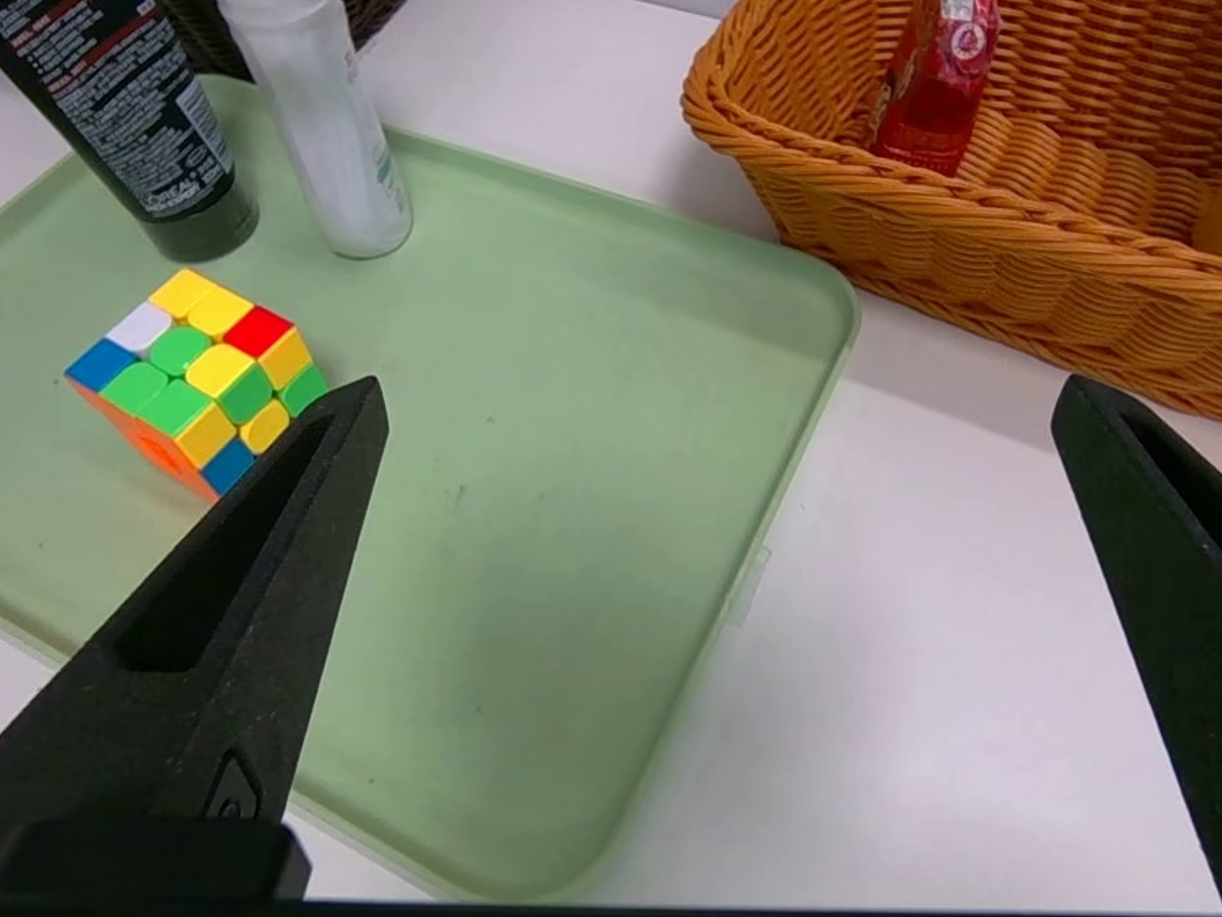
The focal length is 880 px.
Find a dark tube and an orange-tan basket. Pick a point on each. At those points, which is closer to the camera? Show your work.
Dark tube: pixel (66, 22), depth ~ 31.4 cm
Orange-tan basket: pixel (1159, 39), depth ~ 36.9 cm
Depths: 31.4 < 36.9
Closer to the camera: dark tube
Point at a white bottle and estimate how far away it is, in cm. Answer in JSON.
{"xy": [271, 35], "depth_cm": 29.7}
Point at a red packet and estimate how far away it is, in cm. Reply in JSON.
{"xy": [937, 73], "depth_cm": 31.2}
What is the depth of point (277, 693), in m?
0.091
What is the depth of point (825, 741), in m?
0.274
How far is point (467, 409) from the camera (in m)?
0.349
